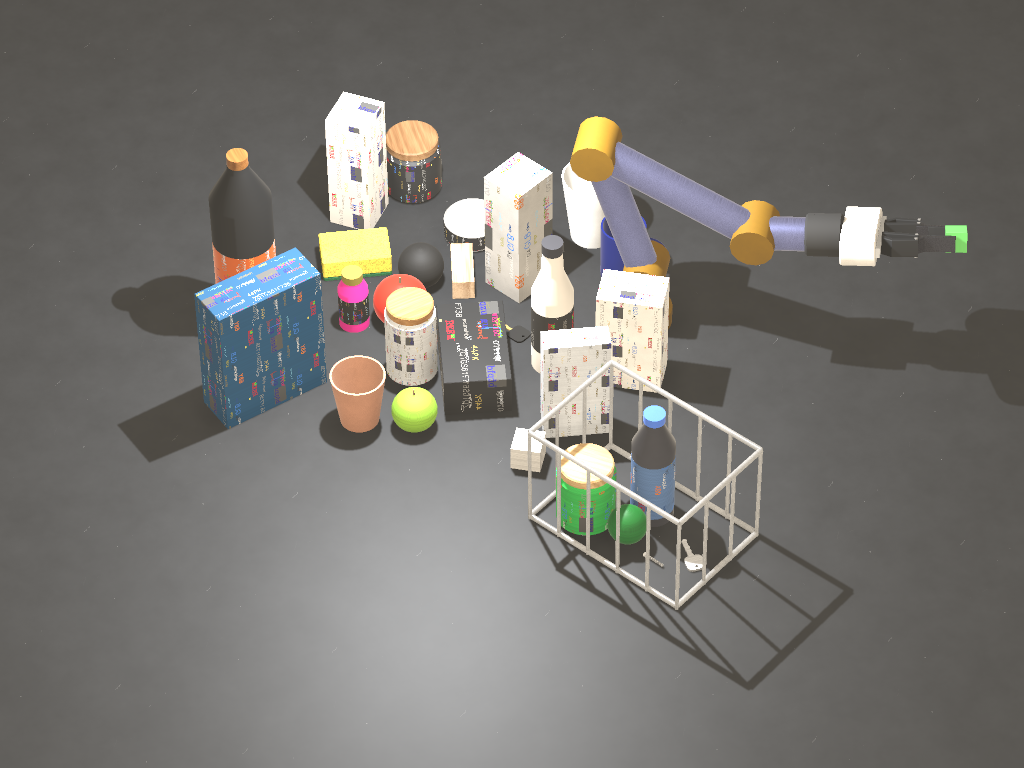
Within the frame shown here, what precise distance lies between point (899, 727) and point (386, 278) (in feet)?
3.397

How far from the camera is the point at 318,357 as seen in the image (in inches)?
215.54

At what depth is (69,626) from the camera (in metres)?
5.200

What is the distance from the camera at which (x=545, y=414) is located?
17.731 ft

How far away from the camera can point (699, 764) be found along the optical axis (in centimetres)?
502.6

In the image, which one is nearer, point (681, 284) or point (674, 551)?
point (674, 551)

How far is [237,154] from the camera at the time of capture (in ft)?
17.697

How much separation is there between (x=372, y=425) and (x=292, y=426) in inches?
4.43

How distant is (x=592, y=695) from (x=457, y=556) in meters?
0.304

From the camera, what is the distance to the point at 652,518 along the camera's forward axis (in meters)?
5.306

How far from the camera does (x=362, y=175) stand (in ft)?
18.568

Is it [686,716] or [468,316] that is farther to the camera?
[468,316]

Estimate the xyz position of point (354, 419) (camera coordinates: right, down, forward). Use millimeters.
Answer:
(-218, 49, 5426)

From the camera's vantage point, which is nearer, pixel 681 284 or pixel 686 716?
pixel 686 716

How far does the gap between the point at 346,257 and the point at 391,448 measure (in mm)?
356

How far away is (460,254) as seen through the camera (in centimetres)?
565.3

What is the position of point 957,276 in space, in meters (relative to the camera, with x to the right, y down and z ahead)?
(0.645, -0.156, 5.662)
